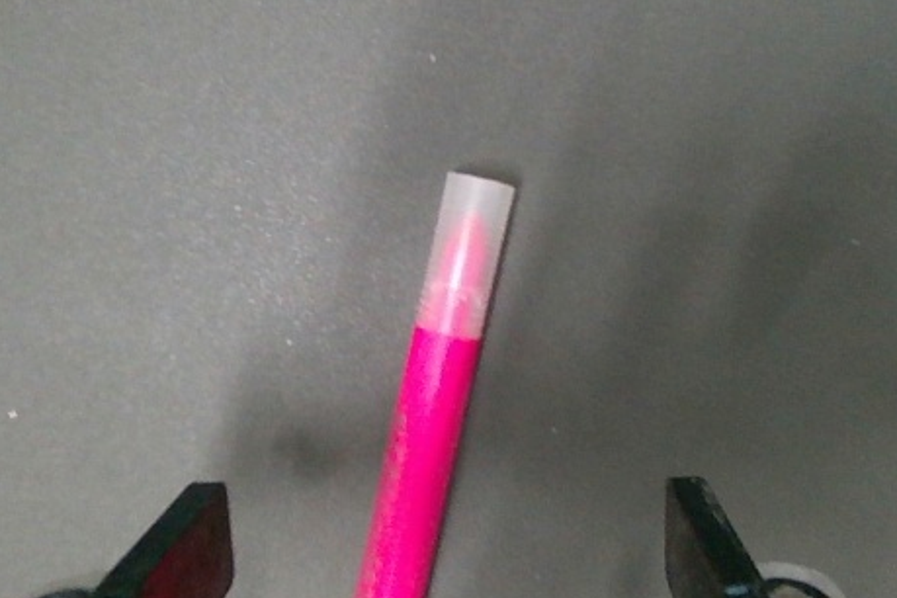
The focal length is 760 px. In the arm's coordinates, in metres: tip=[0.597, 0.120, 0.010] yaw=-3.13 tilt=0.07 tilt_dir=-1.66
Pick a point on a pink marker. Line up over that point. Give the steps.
Pink marker: pixel (425, 460)
Going straight down, the gripper lands at: (454, 509)
Offset right in the picture ~ -0.006 m
Offset up in the picture ~ 0.015 m
Picture right, in the arm's axes = (cos(yaw), sin(yaw)) = (cos(-3.13), sin(-3.13)) = (-1.000, -0.012)
Picture up, in the arm's axes = (-sin(yaw), cos(yaw)) = (0.012, -1.000)
Move = offset right * picture right + offset up * picture up = -0.006 * (-1.000, -0.012) + 0.015 * (0.012, -1.000) = (0.006, -0.015) m
New position = tip + move = (0.597, 0.120) + (0.006, -0.015) = (0.603, 0.105) m
Length of the move = sqrt(0.006**2 + (-0.015)**2) = 0.016 m
Lined up to begin with (within 0.02 m)? 0.016 < 0.02, so yes
